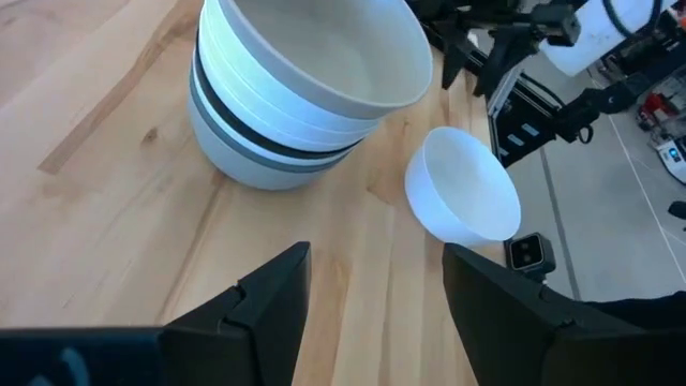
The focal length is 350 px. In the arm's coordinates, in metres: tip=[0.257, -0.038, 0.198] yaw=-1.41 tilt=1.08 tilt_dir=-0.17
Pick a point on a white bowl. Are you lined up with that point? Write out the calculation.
White bowl: pixel (461, 191)
Going straight down, the gripper lands at: (219, 364)
Offset right in the picture ≈ 0.268 m
Offset up in the picture ≈ 0.238 m
Picture right, in the arm's axes = (cos(yaw), sin(yaw)) = (cos(-1.41), sin(-1.41)) = (0.160, -0.987)
Picture up, in the arm's axes = (-sin(yaw), cos(yaw)) = (0.987, 0.160)
Move = offset right · picture right + offset up · picture up = 0.268 · (0.160, -0.987) + 0.238 · (0.987, 0.160) = (0.278, -0.226) m
Target = tip + move = (0.257, -0.038) + (0.278, -0.226) = (0.535, -0.264) m
Length of the move = √(0.278² + (-0.226)²) = 0.358 m
Lined up (within 0.02 m)? 0.358 ≥ 0.02, so no
